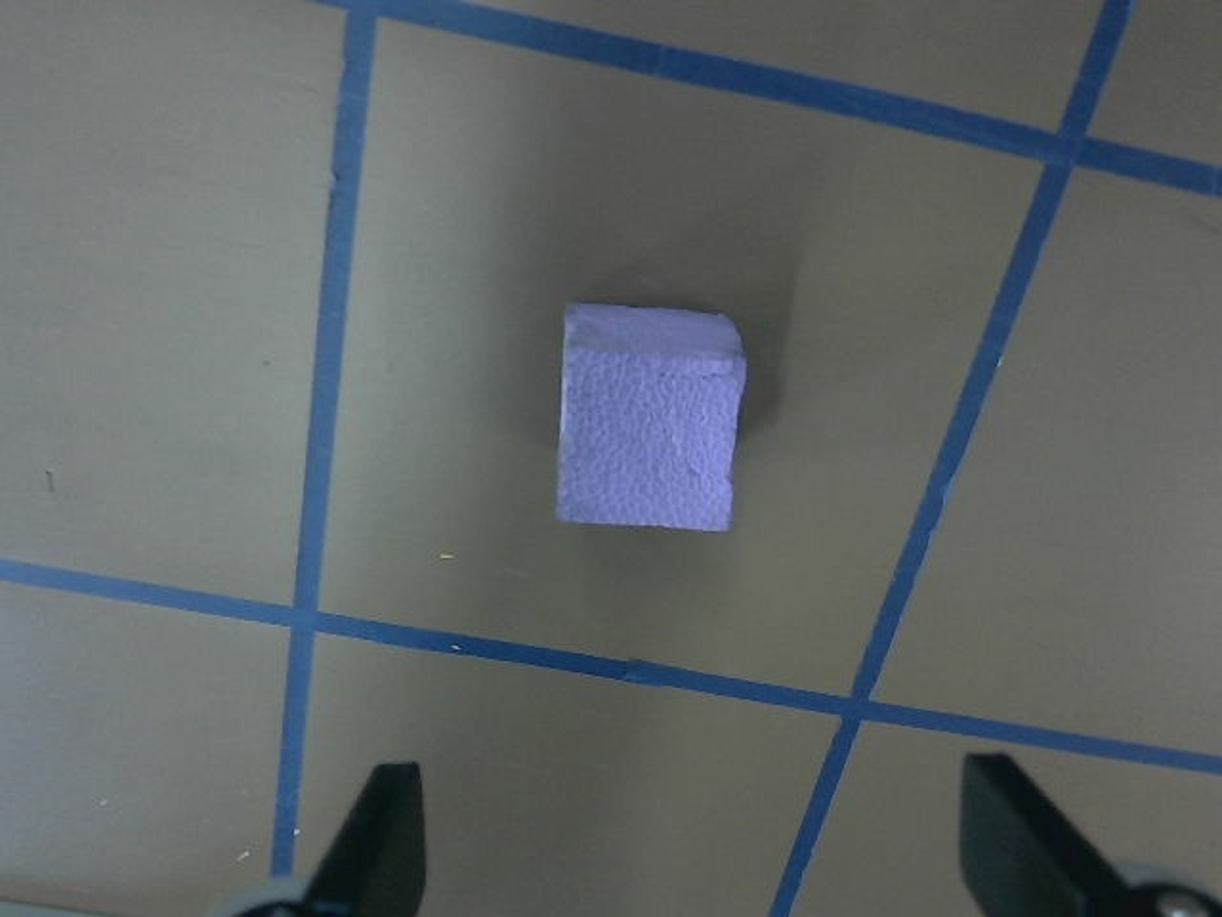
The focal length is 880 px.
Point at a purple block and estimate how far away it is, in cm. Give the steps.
Position in the image: (652, 390)
Opposite edges: (561, 411), (735, 422)
Apparent span = √((735 - 561)² + (422 - 411)²) = 174 px
True span ≈ 5.3 cm
Distance from the camera = focal length · true span / apparent span = 880 · 5.3 / 174 = 26.8 cm
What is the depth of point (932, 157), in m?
0.304
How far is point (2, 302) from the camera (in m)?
0.320
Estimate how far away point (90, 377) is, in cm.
33.0
